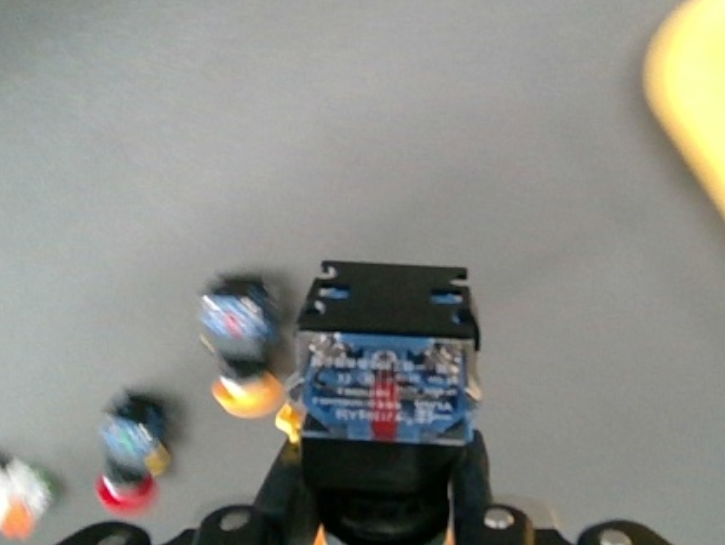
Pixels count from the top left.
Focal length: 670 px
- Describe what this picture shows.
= A black gripper holds a black and blue component with a clear casing above a grey surface, with a few smaller colourful items on the left and a yellow object at the upper right.
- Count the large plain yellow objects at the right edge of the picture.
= There is one large yellow object at the right edge.
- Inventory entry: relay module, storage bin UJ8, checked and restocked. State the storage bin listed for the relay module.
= Bin UJ8
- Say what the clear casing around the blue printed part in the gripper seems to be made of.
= It seems to be made of transparent plastic.
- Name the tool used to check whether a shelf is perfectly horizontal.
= A spirit level
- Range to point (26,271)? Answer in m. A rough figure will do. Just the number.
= 0.44
